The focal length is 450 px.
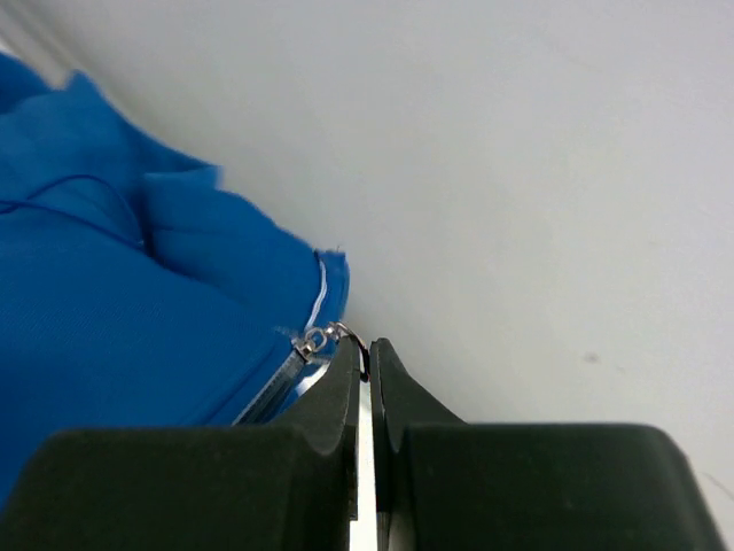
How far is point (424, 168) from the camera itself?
12.09 inches

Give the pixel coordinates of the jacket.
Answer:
(116, 311)

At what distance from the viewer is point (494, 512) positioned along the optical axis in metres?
0.030

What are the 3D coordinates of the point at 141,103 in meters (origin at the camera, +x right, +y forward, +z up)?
(-0.198, 0.378, 0.150)

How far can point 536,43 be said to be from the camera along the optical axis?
244mm

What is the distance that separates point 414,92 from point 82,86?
20.9 cm

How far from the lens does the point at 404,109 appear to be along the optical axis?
11.54 inches

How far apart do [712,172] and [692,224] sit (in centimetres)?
3.1

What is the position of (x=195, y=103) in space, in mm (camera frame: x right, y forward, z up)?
(-144, 358, 142)

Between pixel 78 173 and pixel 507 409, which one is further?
pixel 507 409

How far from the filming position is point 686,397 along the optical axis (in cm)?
31.1

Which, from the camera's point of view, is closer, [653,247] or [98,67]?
[653,247]

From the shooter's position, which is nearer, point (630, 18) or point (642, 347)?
point (630, 18)

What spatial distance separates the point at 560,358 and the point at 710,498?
0.167 m

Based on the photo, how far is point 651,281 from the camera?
0.923 feet

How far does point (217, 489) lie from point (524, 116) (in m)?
0.277

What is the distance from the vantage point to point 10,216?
230 millimetres

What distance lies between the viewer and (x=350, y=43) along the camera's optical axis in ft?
0.938

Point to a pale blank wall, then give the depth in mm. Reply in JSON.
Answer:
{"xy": [516, 172], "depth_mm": 283}
